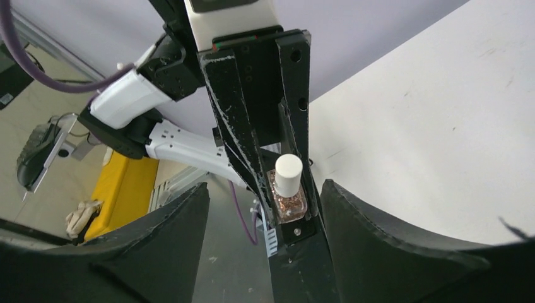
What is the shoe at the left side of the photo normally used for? Wearing on a foot
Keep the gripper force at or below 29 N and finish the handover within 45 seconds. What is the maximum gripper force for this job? The maximum gripper force is 29 N.
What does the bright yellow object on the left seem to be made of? It seems to be made of plastic.
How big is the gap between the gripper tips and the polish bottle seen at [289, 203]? 3.8 cm
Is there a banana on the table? No, there isn't.
